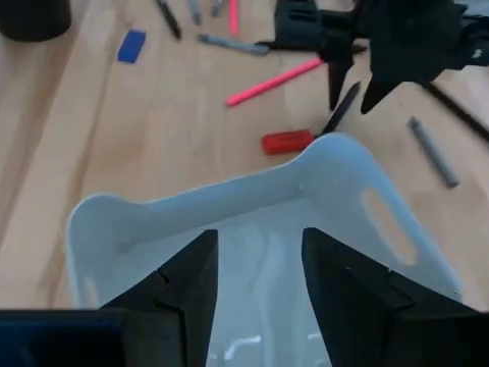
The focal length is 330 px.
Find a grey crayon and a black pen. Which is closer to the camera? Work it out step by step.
Grey crayon: pixel (435, 156), depth ≈ 33.1 cm
Black pen: pixel (166, 15), depth ≈ 40.6 cm
Comparison: 33.1 < 40.6
Closer to the camera: grey crayon
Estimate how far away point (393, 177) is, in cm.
31.5
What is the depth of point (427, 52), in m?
0.22
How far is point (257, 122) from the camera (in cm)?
33.4
